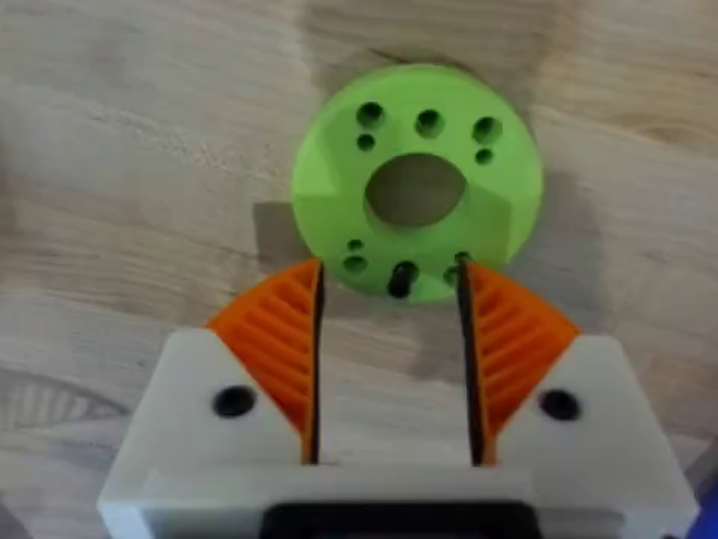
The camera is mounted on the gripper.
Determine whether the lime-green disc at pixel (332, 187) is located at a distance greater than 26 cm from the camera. No.
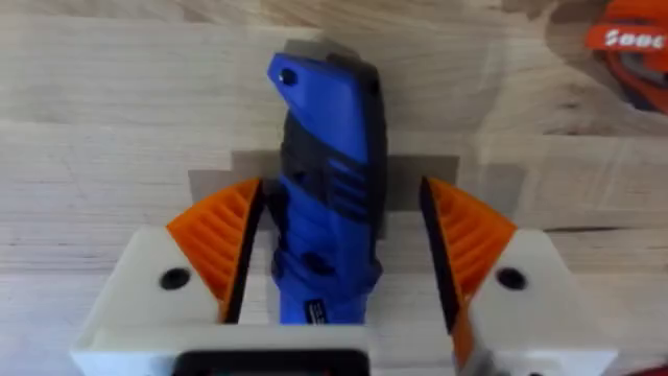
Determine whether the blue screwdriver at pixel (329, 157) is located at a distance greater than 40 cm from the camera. No.
